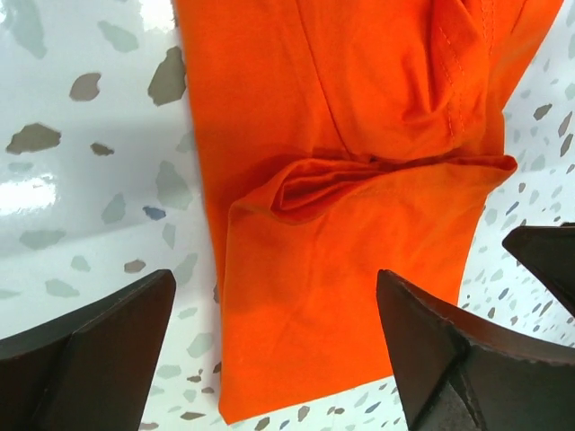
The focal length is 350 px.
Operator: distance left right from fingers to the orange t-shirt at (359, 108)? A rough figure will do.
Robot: right: 42 millimeters
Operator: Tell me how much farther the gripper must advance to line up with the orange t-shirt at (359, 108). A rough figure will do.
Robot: 77 millimeters
